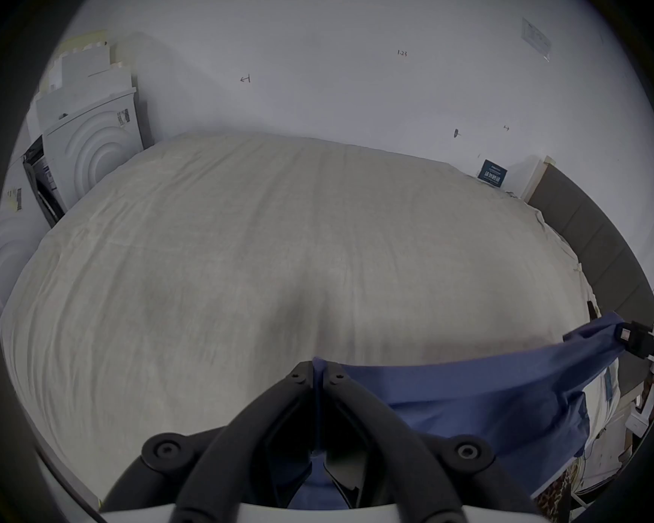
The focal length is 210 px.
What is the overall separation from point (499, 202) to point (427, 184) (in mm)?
412

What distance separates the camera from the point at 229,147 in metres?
0.645

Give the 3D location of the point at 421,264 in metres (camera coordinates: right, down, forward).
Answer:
(0.165, 0.004, 0.353)

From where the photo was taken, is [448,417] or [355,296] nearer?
[448,417]

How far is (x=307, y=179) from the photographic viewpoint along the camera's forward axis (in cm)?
50.2

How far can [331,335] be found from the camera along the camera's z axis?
0.249 meters

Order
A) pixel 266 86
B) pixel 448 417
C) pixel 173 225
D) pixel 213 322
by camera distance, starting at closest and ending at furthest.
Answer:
pixel 448 417, pixel 213 322, pixel 173 225, pixel 266 86

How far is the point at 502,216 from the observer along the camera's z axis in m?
0.597

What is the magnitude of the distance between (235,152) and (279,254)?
0.516 metres

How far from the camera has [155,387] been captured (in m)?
0.163

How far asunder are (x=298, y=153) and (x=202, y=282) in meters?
0.544

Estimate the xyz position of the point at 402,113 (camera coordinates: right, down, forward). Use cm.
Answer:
(33.8, -65.6, 76.5)

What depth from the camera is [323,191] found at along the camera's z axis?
1.547ft

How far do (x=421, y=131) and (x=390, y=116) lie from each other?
159 mm

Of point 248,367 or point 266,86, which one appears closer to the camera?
point 248,367

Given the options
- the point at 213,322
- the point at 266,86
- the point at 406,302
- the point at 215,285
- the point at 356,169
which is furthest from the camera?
the point at 266,86

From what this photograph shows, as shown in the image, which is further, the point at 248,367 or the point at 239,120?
the point at 239,120

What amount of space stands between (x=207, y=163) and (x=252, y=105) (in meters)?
0.484

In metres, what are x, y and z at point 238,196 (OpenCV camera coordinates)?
(-0.189, -0.142, 0.419)

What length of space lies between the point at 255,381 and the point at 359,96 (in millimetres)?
1017

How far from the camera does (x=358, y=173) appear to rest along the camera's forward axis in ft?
1.912

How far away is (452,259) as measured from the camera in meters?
0.376

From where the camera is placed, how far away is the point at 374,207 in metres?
0.452
